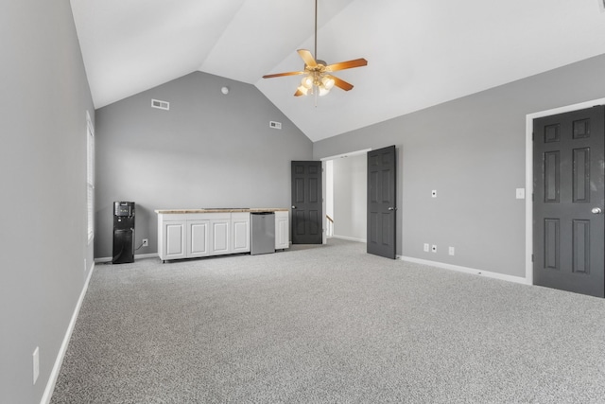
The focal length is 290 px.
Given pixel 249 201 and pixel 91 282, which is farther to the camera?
pixel 249 201

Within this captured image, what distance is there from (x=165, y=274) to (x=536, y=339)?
14.2ft

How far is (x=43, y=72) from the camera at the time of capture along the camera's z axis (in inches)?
64.8

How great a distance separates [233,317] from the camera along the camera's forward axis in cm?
267

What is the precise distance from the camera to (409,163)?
5324 millimetres

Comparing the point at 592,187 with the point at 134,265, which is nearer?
the point at 592,187

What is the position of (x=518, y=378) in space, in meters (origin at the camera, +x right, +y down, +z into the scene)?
(1.27, 1.04, 1.73)

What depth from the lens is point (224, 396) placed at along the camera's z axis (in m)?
1.57

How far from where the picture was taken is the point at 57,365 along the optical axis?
178cm

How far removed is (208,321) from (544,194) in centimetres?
422

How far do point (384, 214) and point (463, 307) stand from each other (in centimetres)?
286

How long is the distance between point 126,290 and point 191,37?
3507 millimetres

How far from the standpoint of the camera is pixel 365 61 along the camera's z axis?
11.0 feet

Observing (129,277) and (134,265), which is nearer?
(129,277)

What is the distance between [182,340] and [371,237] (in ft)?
14.8

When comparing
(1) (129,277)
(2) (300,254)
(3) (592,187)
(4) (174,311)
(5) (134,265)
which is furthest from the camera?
(2) (300,254)

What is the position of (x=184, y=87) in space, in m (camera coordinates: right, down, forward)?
(-2.40, -2.33, 5.97)

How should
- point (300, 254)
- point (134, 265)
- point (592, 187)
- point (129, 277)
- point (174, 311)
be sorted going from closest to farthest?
point (174, 311)
point (592, 187)
point (129, 277)
point (134, 265)
point (300, 254)

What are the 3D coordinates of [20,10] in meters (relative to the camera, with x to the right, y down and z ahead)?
(-1.22, -0.83, 1.27)

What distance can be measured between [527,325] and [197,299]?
313cm

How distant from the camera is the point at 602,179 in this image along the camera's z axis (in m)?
3.29

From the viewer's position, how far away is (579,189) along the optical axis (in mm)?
3455

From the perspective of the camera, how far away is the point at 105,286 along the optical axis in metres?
3.69
